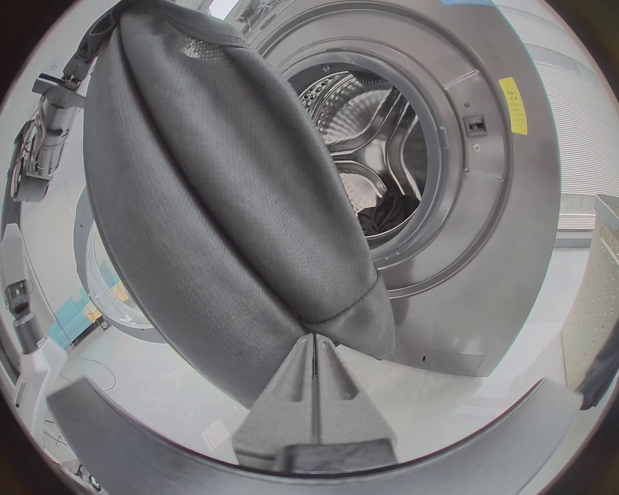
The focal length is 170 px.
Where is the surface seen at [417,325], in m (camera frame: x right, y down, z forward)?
(0.188, 0.137, 0.247)

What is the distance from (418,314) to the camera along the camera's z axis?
0.775 feet

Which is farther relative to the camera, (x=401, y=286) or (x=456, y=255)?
(x=401, y=286)

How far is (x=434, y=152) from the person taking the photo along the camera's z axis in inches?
5.31

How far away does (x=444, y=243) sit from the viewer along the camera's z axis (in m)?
0.17

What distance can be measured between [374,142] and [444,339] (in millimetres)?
487

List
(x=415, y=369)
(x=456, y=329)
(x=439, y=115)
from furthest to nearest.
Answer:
(x=415, y=369) > (x=456, y=329) > (x=439, y=115)

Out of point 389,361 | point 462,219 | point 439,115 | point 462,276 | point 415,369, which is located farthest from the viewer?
point 389,361

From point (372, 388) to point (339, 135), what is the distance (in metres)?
0.70

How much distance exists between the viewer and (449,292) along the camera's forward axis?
18.7cm

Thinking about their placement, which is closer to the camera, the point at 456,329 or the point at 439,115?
the point at 439,115

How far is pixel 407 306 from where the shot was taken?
24.2cm

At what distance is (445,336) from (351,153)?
505 millimetres

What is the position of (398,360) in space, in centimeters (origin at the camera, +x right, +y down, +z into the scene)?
(21.1, 27.1, 32.6)

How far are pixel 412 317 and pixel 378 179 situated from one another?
365mm

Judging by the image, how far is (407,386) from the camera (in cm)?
28.1

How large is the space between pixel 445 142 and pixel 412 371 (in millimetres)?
460

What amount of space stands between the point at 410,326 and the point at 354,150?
46.8cm

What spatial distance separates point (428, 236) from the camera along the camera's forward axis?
0.591ft

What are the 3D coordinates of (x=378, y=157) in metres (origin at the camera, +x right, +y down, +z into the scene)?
(0.187, -0.249, 0.410)

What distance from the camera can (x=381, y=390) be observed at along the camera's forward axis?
0.30 m

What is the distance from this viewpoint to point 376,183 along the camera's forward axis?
17.59 inches
